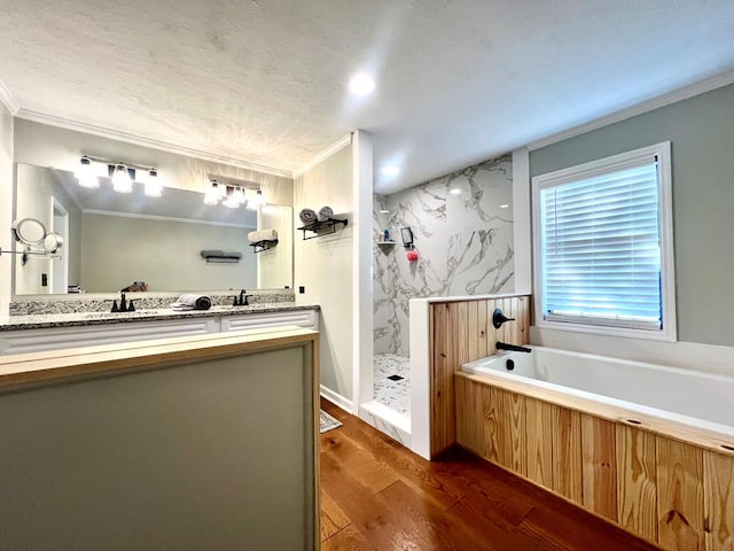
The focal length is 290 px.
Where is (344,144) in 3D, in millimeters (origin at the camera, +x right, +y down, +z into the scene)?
(-195, -1143, 2516)

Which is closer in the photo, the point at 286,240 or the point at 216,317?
the point at 216,317

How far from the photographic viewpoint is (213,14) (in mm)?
1321

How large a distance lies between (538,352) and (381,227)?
8.16ft

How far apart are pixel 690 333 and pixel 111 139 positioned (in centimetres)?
441

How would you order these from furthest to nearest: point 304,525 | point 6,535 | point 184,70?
point 184,70 > point 304,525 > point 6,535

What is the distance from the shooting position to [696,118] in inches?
71.1

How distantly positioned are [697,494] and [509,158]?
2.53 m

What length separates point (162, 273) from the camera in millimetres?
2590

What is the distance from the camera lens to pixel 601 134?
218cm

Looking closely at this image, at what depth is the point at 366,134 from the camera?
7.86 ft

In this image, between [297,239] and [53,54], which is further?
[297,239]

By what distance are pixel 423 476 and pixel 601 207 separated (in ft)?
7.43

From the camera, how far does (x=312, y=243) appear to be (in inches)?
116

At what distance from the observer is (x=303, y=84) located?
70.9 inches

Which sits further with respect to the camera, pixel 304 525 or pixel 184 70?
pixel 184 70

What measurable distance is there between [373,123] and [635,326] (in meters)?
2.41

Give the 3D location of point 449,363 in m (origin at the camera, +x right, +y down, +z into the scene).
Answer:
(0.54, 0.57, 1.89)

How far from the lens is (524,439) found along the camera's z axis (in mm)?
1586

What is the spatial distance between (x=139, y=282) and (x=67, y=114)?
1.31 m

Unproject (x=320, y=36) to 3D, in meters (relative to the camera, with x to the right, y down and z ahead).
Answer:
(-0.23, -1.19, 1.44)

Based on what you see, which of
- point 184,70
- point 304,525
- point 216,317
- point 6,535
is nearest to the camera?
point 6,535

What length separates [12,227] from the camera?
1963 mm
